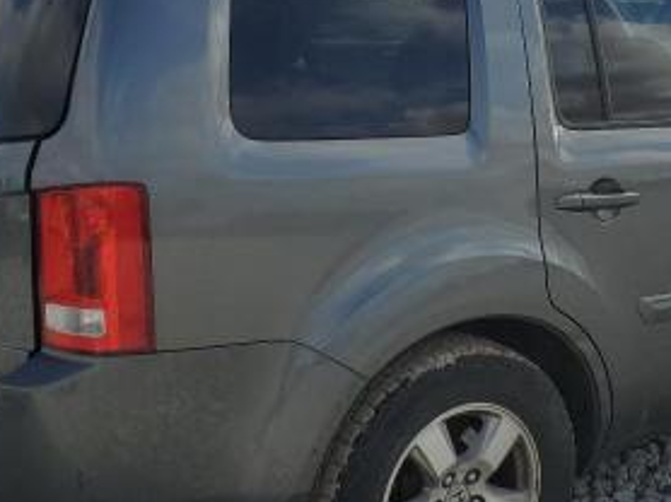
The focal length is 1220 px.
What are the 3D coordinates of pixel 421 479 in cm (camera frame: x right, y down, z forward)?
(21, 55, 291)

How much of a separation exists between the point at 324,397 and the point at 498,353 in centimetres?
49

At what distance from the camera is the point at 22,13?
8.75 feet

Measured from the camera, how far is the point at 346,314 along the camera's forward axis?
8.64ft

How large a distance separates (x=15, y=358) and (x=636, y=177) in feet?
5.10

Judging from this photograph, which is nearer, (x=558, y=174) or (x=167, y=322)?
(x=167, y=322)

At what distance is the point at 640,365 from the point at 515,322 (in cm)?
45

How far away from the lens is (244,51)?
2.58 metres

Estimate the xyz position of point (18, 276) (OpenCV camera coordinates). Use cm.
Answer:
(-64, 5, 257)

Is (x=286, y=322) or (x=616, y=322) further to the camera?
(x=616, y=322)

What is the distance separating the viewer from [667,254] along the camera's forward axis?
316 centimetres

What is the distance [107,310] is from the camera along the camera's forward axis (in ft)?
8.08

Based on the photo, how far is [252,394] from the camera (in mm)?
2585

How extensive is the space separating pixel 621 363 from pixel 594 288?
0.84 ft

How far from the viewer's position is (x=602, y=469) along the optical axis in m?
4.01

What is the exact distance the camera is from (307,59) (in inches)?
105

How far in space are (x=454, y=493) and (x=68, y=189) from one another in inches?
45.9

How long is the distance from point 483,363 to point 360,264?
1.41ft

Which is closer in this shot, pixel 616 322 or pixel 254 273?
pixel 254 273

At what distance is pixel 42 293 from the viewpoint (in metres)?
2.53

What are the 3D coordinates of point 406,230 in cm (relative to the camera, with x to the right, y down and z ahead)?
(16, -5, 272)
